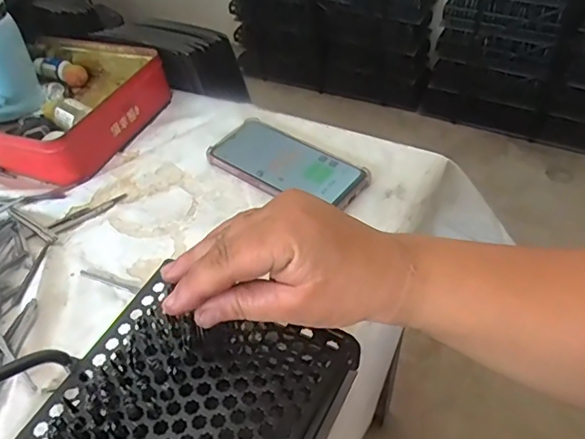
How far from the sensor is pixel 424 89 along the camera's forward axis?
4.805 feet

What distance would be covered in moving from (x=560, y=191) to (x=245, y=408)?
1.219m

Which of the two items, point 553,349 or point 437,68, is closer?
point 553,349

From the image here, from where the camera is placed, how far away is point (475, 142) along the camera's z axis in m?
1.448

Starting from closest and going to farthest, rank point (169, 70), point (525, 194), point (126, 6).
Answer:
point (169, 70), point (525, 194), point (126, 6)

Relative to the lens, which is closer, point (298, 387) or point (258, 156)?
point (298, 387)

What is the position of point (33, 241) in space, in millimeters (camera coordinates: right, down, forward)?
(-242, 20, 486)

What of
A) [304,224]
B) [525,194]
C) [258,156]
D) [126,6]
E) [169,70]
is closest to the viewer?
[304,224]

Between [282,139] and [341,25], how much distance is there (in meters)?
0.982

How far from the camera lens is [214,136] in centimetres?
58.9

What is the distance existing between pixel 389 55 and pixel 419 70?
0.090 m

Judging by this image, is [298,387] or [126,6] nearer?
[298,387]

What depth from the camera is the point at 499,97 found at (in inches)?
54.56

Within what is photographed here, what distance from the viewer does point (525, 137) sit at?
4.636 feet

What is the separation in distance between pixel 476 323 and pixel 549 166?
1181mm

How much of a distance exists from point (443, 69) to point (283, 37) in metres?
0.473

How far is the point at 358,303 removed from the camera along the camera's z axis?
11.04 inches

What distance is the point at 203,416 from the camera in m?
0.287

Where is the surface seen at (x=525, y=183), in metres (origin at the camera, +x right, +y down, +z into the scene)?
(0.593, -0.091, 1.323)

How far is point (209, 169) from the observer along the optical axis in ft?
1.813

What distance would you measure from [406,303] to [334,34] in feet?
4.262

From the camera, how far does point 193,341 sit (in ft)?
1.050

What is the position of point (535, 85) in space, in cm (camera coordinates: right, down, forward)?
(61.9, -34.0, 132.3)
